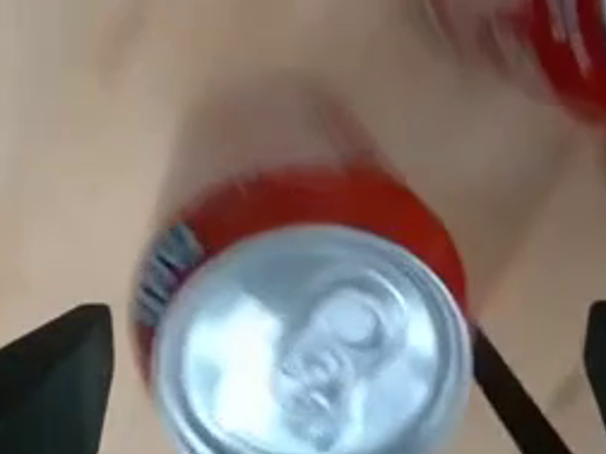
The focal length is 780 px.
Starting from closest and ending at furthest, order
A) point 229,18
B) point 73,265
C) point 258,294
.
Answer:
1. point 258,294
2. point 229,18
3. point 73,265

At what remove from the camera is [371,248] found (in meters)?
0.125

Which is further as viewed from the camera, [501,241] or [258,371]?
[501,241]

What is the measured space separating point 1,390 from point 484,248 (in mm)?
206

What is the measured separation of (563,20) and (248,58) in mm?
122

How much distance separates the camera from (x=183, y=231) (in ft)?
0.444

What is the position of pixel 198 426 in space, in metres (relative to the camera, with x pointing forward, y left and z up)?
(0.131, 0.018, -0.033)

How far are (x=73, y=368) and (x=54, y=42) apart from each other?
16.2 centimetres

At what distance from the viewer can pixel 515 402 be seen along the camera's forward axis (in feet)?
0.625

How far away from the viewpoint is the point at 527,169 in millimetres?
254

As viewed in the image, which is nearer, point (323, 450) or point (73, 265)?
point (323, 450)

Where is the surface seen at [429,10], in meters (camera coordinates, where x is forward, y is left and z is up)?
(0.231, -0.037, 0.065)

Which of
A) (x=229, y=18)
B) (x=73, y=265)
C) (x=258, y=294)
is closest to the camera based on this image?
(x=258, y=294)

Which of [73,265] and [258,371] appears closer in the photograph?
[258,371]

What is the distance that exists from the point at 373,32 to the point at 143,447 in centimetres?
16.3

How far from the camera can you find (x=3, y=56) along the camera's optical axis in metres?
0.227

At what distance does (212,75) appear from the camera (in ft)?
0.769

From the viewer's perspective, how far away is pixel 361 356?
0.430ft

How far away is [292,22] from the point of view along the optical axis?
0.231m

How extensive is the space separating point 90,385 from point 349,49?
0.534ft

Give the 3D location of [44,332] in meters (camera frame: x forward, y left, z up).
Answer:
(0.095, 0.032, -0.013)

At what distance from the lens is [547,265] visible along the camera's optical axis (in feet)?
0.874

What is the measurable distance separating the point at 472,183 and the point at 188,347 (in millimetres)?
151
